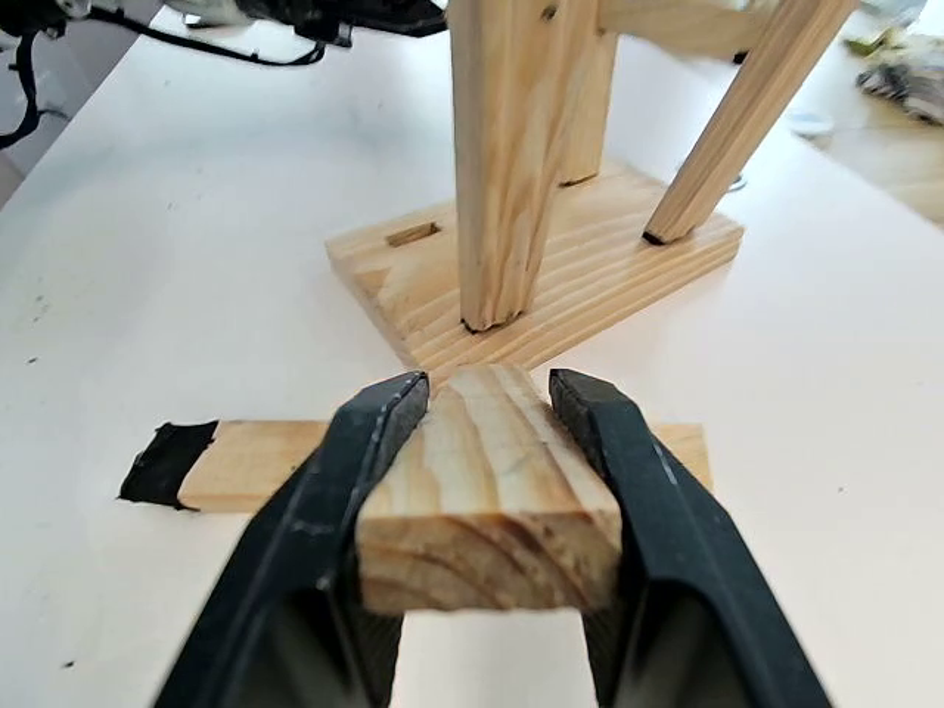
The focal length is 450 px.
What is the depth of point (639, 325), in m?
0.258
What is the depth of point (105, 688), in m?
0.149
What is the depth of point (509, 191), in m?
0.150
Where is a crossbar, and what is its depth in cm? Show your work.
Location: (487, 494)
Edges: (373, 490), (607, 488)
Apparent size = √((607 - 373)² + (490 - 488)²) = 234 px
True size ≈ 3.3 cm
Depth = focal length · true size / apparent size = 450 · 3.3 / 234 = 6.3 cm
